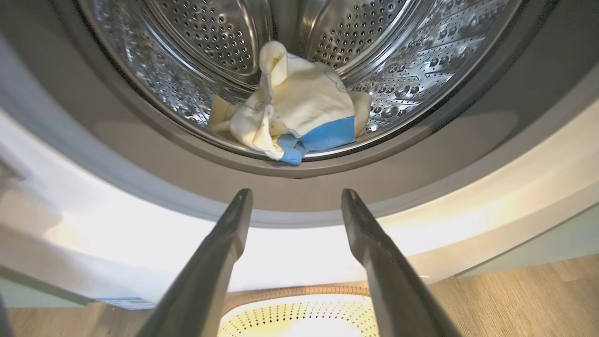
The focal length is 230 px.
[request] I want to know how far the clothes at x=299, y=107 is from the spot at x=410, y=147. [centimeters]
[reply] About 12.1cm.
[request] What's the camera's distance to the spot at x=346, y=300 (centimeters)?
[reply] About 34.3cm.
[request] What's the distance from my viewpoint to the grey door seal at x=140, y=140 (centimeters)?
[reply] About 16.3cm.
